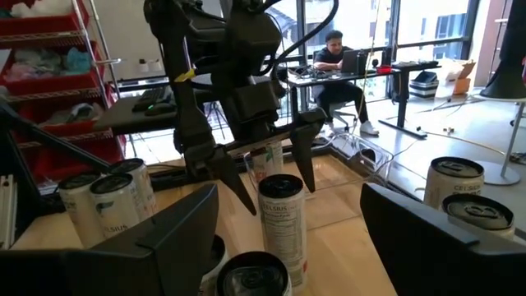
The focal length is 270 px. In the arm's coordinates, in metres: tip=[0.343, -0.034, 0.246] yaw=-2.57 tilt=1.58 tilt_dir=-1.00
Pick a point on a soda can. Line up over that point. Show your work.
Soda can: pixel (74, 186)
Where the gripper would land: below the picture
Gap right in the picture ~ -0.288 m
Gap up in the picture ~ 0.227 m
Picture right, in the arm's axes = (cos(yaw), sin(yaw)) = (cos(-2.57), sin(-2.57)) = (-0.841, -0.541)
Picture up, in the arm's axes = (-sin(yaw), cos(yaw)) = (0.541, -0.841)
Move = gap right * picture right + gap up * picture up = -0.288 * (-0.841, -0.541) + 0.227 * (0.541, -0.841) = (0.365, -0.035) m
New position = tip + move = (0.343, -0.034) + (0.365, -0.035) = (0.708, -0.069) m
Distance to move = sqrt(0.365**2 + (-0.035)**2) = 0.367 m
Already lined up (within 0.02 m)? 0.367 >= 0.02, so no
